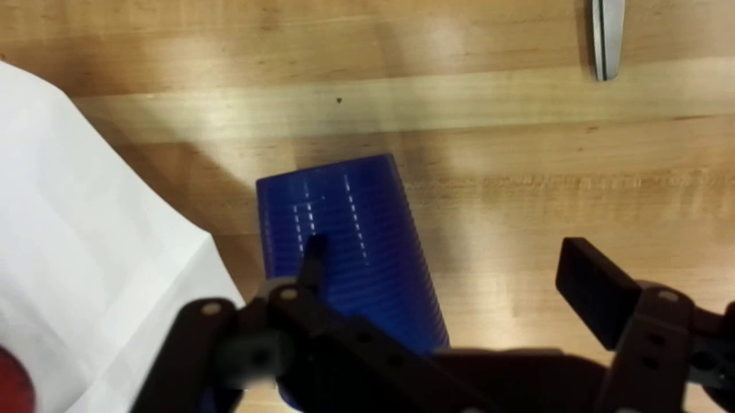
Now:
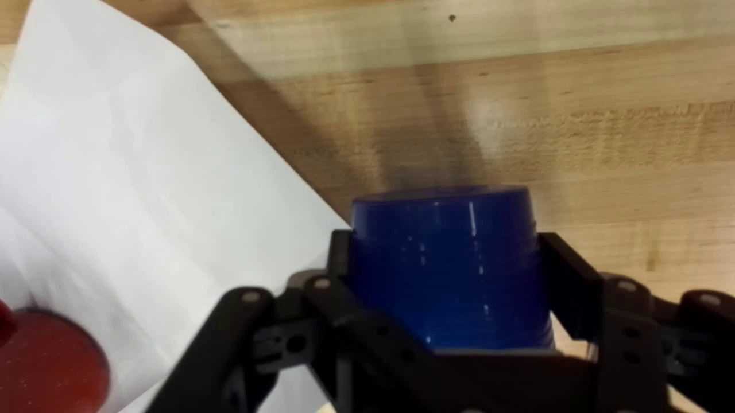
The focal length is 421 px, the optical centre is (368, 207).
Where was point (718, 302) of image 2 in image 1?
on the gripper
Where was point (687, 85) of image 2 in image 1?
[528, 162]
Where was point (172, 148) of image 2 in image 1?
[104, 195]
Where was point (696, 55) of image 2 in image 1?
[533, 139]
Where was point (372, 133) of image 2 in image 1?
hidden
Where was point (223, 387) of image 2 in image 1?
on the gripper
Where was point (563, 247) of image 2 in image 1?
on the gripper
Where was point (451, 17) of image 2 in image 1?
[338, 100]
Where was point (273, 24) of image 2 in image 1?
[194, 98]
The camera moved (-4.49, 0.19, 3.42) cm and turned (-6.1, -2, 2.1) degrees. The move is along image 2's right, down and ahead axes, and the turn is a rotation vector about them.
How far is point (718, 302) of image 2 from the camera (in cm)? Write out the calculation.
Same point in image 1: it moves with the camera, so can't triangulate
Depth by eye: about 11.0 cm
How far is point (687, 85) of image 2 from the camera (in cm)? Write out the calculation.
Same point in image 1: (528, 162)
Lens distortion: small
Without the rotation = (528, 162) rotated by (6.1, 2, -2.1) degrees = (546, 109)
Disparity in x = 546 - 687 = -141 px
Pixels from centre = 546 - 368 = 178 px
Depth = (focal length * move right - pixels from centre * move ahead) / disparity = (421 * (-4.49) - 178 * 3.42) / (-141) = (-1890.29 - 608.76) / (-141) = -2499.05 / (-141) = 17.7 cm
